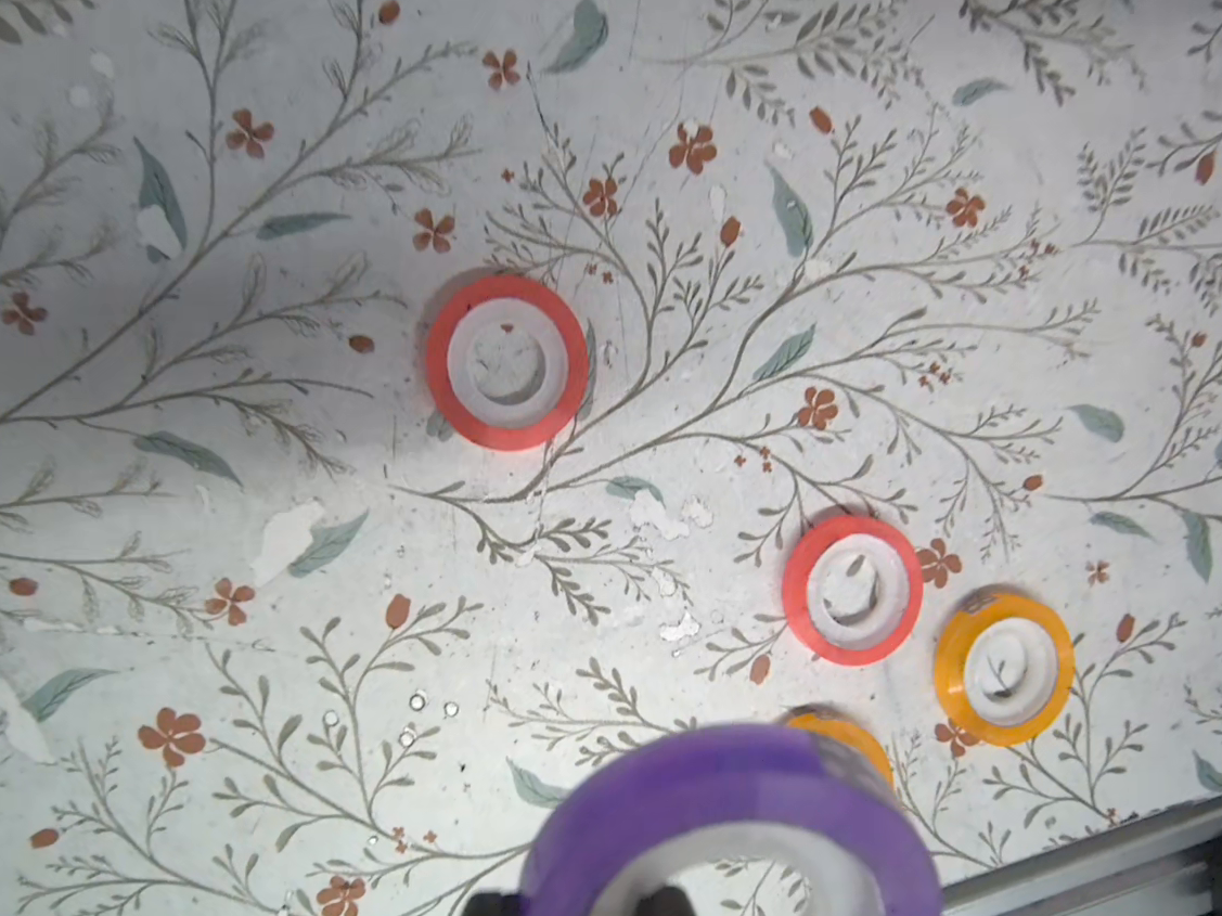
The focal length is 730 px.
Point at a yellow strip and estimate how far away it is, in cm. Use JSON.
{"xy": [987, 609], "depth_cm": 27.8}
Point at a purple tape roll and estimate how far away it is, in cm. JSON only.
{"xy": [742, 789], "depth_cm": 8.1}
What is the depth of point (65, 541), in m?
0.234
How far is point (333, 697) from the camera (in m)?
0.249
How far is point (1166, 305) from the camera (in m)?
0.281
